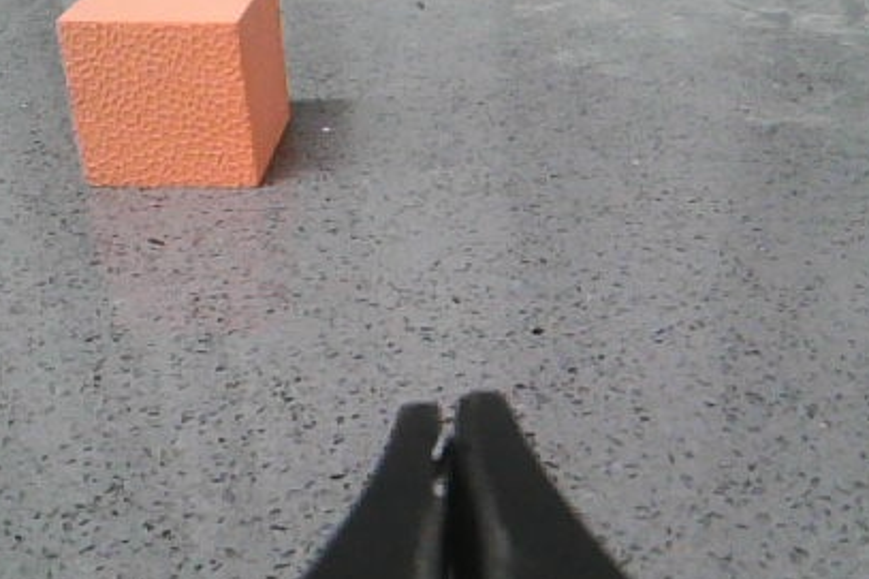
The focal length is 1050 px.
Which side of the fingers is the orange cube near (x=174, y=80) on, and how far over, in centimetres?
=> 9.4 centimetres to the left, more or less.
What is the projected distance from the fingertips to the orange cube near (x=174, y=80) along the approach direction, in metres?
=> 0.237 metres ahead.
